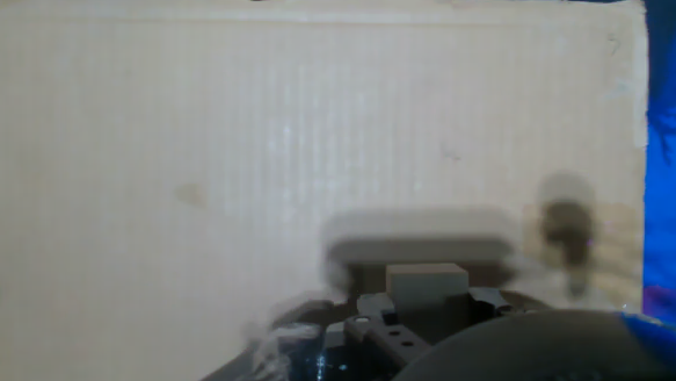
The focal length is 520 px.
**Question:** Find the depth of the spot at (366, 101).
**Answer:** 27.4 centimetres

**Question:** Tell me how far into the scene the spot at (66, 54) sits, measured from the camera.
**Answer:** 27.0 centimetres

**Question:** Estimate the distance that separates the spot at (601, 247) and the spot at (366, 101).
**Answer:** 14.5 centimetres

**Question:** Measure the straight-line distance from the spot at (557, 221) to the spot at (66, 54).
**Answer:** 26.9 centimetres

